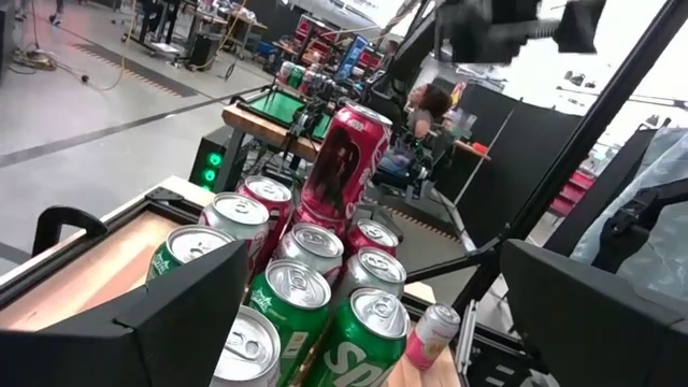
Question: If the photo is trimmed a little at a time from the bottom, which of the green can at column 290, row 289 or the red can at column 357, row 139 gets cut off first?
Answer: the green can

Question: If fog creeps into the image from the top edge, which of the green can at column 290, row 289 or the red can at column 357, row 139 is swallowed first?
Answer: the red can

